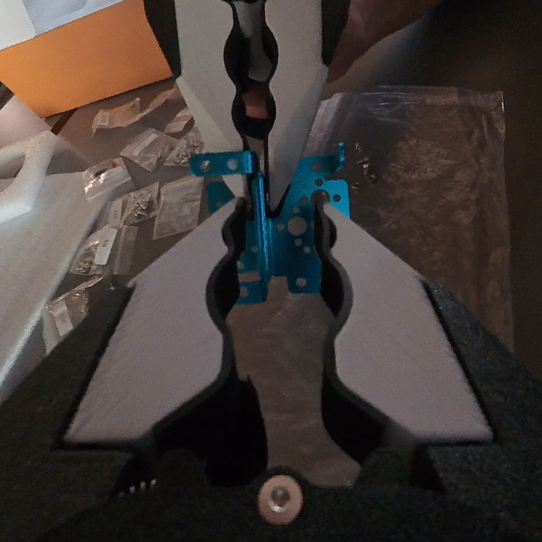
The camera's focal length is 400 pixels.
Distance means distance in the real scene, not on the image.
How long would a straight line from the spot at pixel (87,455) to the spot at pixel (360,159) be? about 25.2 cm
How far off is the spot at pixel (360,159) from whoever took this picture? about 27.3 cm
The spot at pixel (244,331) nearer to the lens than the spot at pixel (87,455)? nope
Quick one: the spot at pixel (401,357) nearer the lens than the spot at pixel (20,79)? yep
